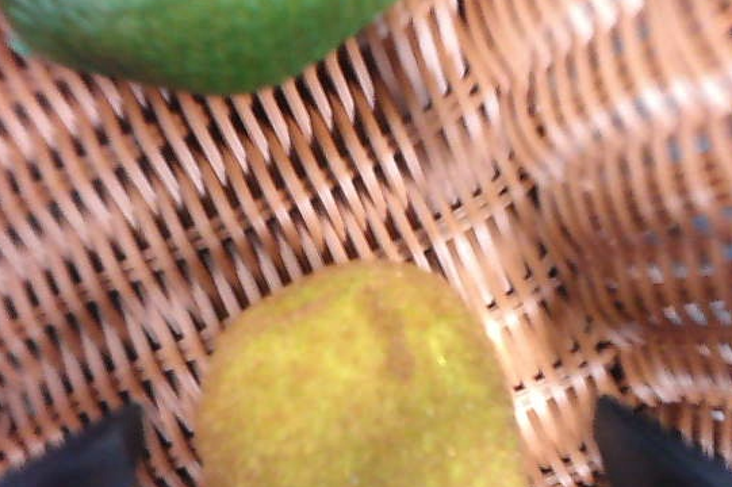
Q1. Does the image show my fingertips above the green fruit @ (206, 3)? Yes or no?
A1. no

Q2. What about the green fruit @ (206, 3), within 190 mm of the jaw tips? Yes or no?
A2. yes

